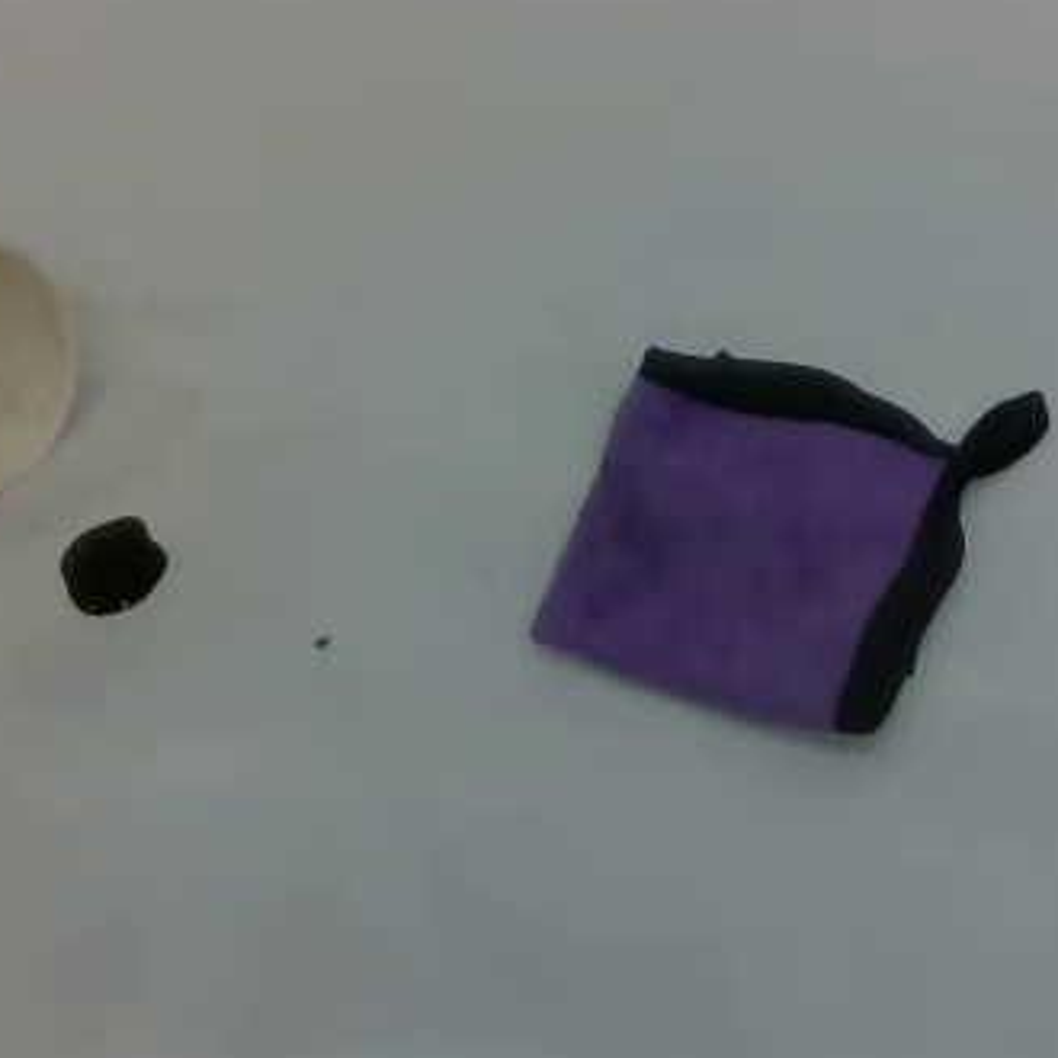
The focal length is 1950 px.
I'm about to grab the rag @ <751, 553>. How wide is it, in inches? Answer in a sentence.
The estimated width of the rag @ <751, 553> is 5 inches.
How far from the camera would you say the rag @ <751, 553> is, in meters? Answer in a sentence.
The rag @ <751, 553> is at a depth of 0.59 meters.
